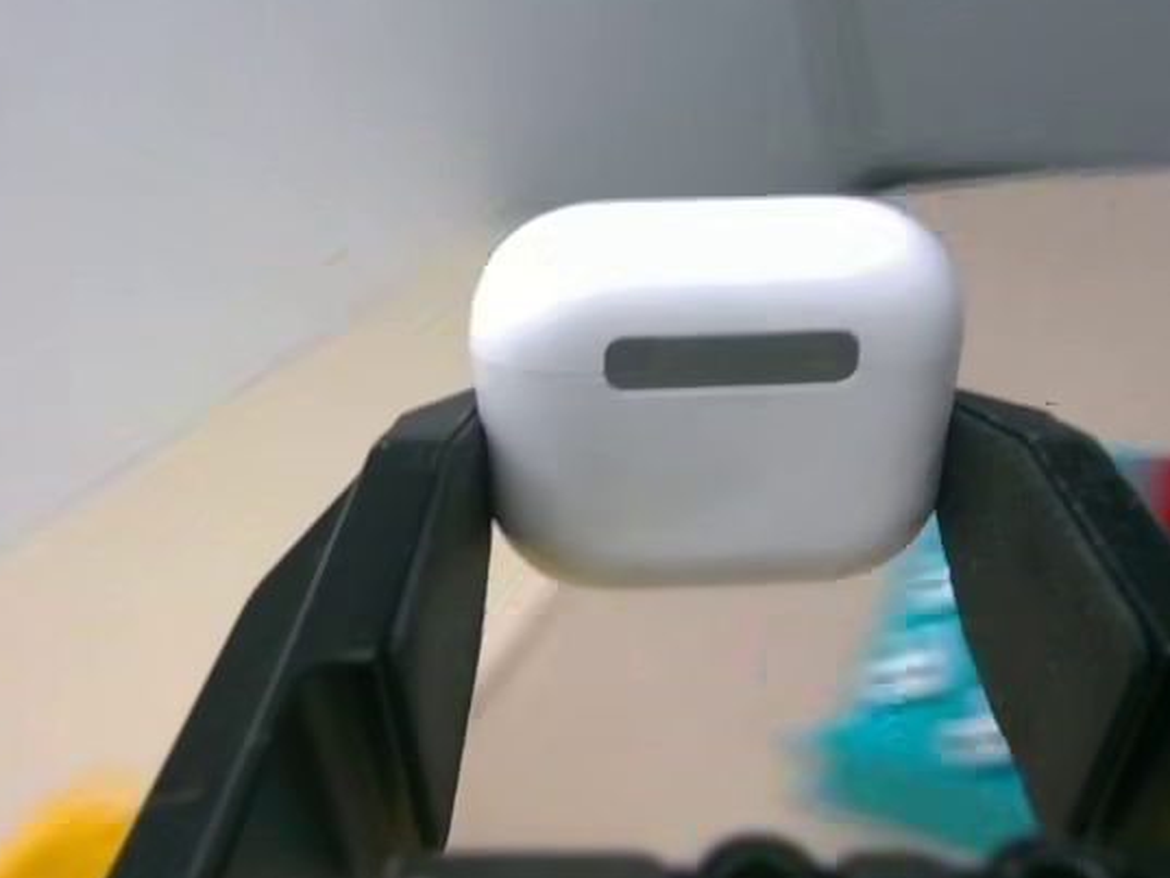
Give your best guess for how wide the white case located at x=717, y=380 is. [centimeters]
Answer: 4.6 centimeters.
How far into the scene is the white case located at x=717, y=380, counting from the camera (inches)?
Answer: 3.2 inches.
